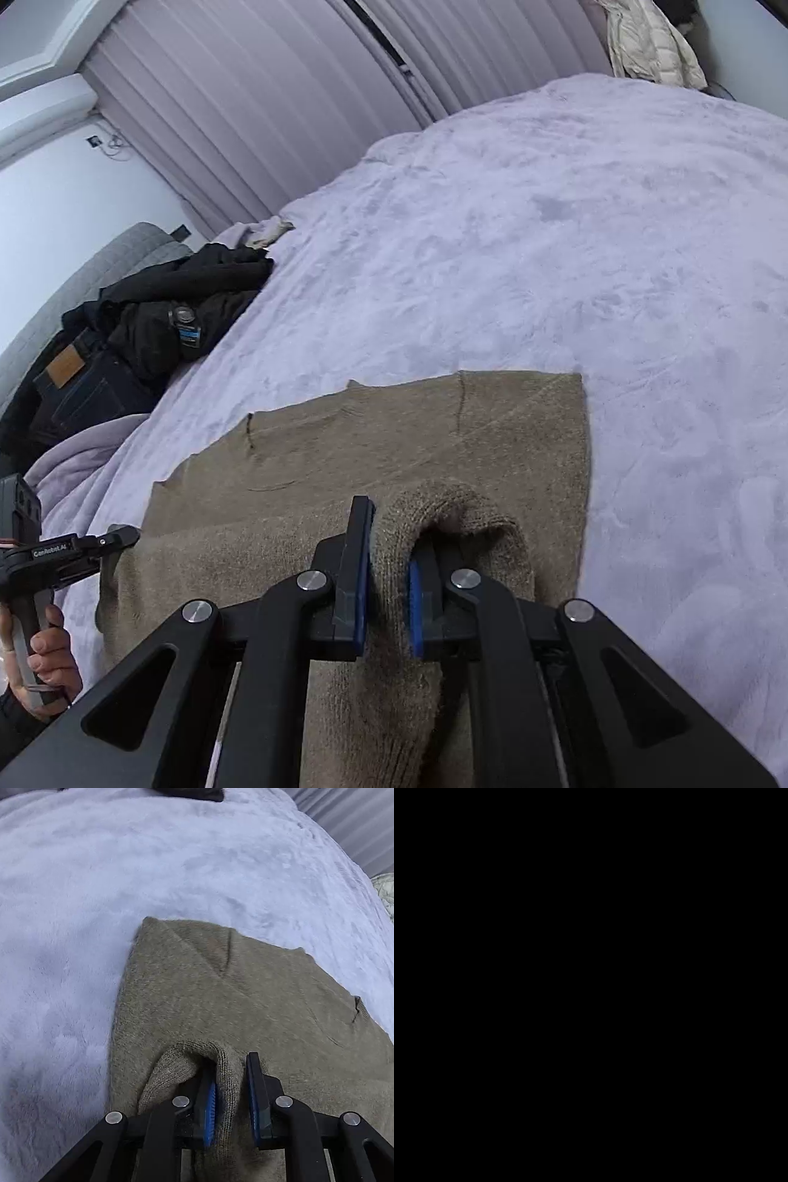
(1) Estimate the real-world distance between the spot at pixel (143, 844) and the pale lilac plush bedspread at pixel (72, 902).
Solution: 11.9 cm
(2) Estimate the real-world distance between the spot at pixel (247, 826) and the taupe knitted sweater at pixel (232, 991).
Solution: 38.7 cm
(3) Estimate the real-world distance between the spot at pixel (129, 935) and the spot at pixel (107, 849).
Solution: 11.5 cm
(4) Estimate the real-world distance between the spot at pixel (290, 821) and the spot at pixel (198, 1017).
Solution: 78.8 cm
